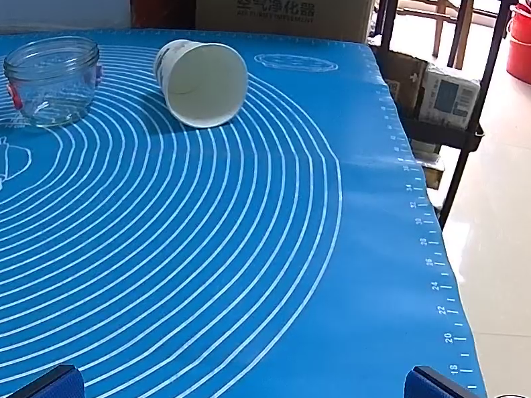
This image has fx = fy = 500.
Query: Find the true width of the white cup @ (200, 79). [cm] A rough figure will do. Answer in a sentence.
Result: It measures about 7 centimeters.
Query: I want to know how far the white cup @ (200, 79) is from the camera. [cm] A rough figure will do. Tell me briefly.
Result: Roughly 37 centimeters.
